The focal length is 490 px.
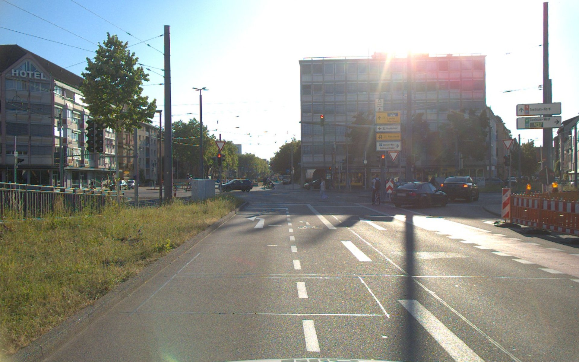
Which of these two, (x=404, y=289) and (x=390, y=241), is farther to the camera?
(x=390, y=241)

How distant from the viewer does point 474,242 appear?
12.3 meters

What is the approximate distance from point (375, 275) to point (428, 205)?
22.1 meters

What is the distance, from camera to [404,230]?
15035 millimetres

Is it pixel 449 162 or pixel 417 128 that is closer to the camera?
pixel 417 128

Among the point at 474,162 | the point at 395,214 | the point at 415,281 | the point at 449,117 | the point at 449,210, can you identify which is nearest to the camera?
the point at 415,281

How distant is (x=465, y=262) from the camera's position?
9.20 metres

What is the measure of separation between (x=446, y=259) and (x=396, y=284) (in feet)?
8.97

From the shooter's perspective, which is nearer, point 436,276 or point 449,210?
point 436,276

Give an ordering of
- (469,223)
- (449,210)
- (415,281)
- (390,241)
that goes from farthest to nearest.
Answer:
(449,210), (469,223), (390,241), (415,281)

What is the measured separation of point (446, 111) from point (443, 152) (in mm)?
6245

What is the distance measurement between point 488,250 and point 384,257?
9.02ft

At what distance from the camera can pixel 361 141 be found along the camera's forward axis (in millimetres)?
77491

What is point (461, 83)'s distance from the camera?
76.6 meters

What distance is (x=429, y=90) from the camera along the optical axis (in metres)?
77.1

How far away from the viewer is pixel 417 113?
7256 cm

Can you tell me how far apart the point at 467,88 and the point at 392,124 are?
1811 inches

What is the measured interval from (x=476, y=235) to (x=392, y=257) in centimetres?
539

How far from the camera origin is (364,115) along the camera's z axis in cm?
7750

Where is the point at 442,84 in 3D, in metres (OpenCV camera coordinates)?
(23.43, -14.15, 76.81)

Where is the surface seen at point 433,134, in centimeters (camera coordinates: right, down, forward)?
(2019, -599, 7049)

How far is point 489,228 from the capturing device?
1590 centimetres

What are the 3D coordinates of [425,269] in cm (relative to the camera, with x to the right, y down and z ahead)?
(225, 151, 839)
